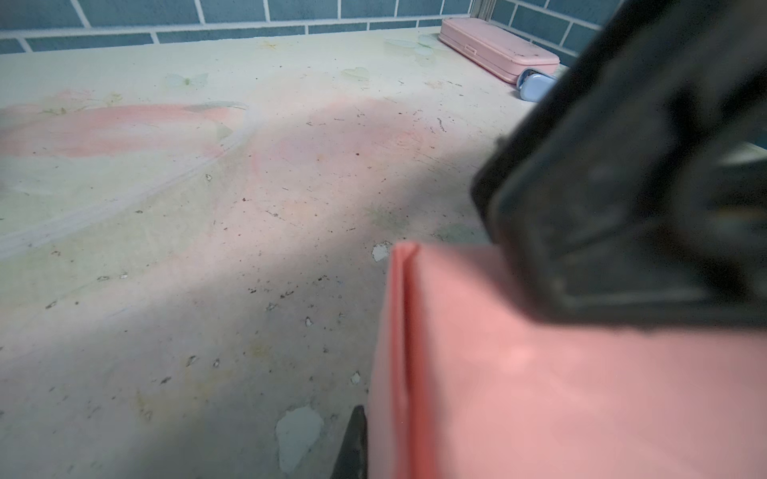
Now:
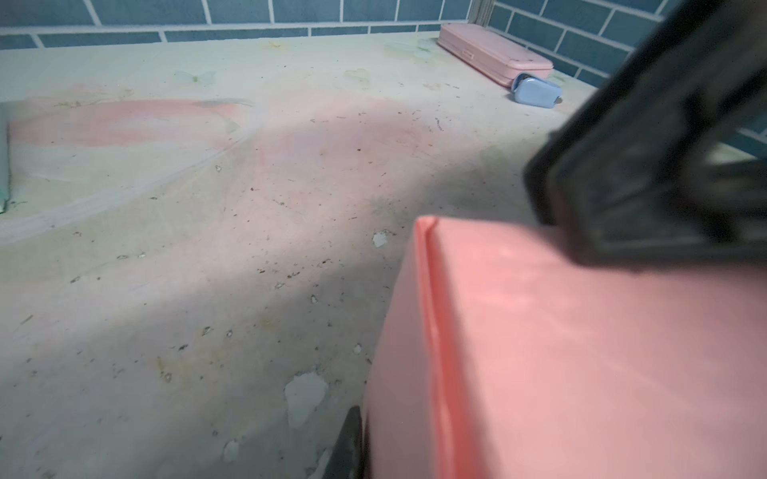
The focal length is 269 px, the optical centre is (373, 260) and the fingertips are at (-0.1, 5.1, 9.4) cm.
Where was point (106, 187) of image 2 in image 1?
[89, 201]
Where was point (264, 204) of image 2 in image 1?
[257, 216]
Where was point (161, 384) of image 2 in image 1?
[140, 424]
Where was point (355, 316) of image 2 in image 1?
[353, 340]
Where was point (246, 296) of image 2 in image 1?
[235, 320]
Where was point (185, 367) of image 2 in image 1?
[167, 404]
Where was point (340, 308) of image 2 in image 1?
[336, 332]
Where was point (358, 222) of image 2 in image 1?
[356, 234]
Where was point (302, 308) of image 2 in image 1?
[296, 332]
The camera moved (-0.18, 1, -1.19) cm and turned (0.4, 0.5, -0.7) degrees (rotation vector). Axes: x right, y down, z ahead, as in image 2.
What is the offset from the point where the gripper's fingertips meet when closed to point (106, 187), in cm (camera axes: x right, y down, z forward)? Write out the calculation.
Same point in image 1: (89, 201)
Lens distortion: small
Corrected for the turn = (89, 201) rotated by (-0.4, -0.5, 0.7) degrees = (85, 199)
Disparity in x = 85 − 106 = -21 px
Pixels from centre = 85 − 373 = -288 px
Depth = (focal length × move right − pixels from centre × move ahead) ÷ disparity = (269 × (-0.18) − (-288) × (-1.19)) ÷ (-21) = (-48.42 − 342.72) ÷ (-21) = -391.14 ÷ (-21) = 18.6 cm
Right of the camera ≈ -18.4 cm
Down from the camera ≈ -4.8 cm
From the fingertips = (right, down, depth) − fingertips = (-18.4, -4.8, 18.6) − (-0.1, 5.1, 9.4) = (-18.3, -9.9, 9.2) cm
Between the fingers? no
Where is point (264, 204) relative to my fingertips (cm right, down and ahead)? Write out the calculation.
Same point in image 1: (257, 216)
Lens distortion: small
Corrected for the turn = (257, 216) rotated by (-0.4, -0.5, 0.7) degrees = (255, 216)
Disparity in y = 216 − 204 = 12 px
Pixels from centre = 216 − 260 = -44 px
Depth = (focal length × move down − pixels from centre × move ahead) ÷ disparity = (269 × 1 − (-44) × (-1.19)) ÷ 12 = (269 − 52.36) ÷ 12 = 216.64 ÷ 12 = 18.1 cm
Right of the camera ≈ -7.3 cm
Down from the camera ≈ -3.5 cm
From the fingertips = (right, down, depth) − fingertips = (-7.3, -3.5, 18.1) − (-0.1, 5.1, 9.4) = (-7.2, -8.6, 8.7) cm
Between the fingers? no
